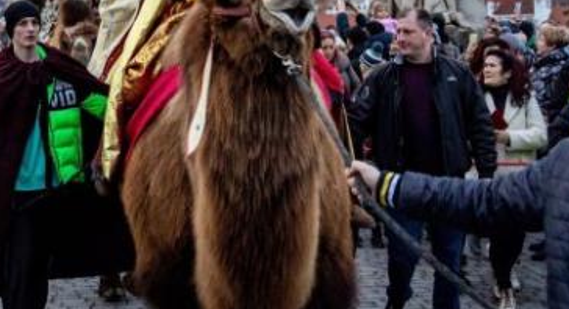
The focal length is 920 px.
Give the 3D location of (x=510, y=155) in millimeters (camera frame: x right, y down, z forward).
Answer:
(1837, -4, 7845)

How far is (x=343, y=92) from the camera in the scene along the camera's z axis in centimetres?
550

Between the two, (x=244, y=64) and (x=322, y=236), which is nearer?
(x=244, y=64)

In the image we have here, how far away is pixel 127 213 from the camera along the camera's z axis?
4.81 metres

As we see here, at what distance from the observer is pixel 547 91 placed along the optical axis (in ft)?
28.8

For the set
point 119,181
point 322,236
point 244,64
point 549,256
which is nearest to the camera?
point 549,256

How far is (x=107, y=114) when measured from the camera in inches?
203

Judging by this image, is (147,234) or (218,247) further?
(147,234)

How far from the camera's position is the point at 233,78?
368cm

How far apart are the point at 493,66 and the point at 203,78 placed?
14.2ft

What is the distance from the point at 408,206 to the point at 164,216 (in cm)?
152

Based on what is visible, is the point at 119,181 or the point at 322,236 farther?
the point at 119,181

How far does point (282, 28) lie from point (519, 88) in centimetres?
466

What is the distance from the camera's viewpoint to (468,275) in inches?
334

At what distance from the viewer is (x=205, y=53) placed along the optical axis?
389 centimetres

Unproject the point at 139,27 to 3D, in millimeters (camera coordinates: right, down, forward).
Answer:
(-821, -724, 5166)

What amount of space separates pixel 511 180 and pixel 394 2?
10356 millimetres

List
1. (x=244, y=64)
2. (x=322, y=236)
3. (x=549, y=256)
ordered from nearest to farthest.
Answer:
1. (x=549, y=256)
2. (x=244, y=64)
3. (x=322, y=236)

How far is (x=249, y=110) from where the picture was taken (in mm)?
3638

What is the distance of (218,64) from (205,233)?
70 cm

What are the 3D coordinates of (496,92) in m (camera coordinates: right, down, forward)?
(1.75, -0.52, 7.89)

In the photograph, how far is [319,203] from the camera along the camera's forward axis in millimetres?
4090

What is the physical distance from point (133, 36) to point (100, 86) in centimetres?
82
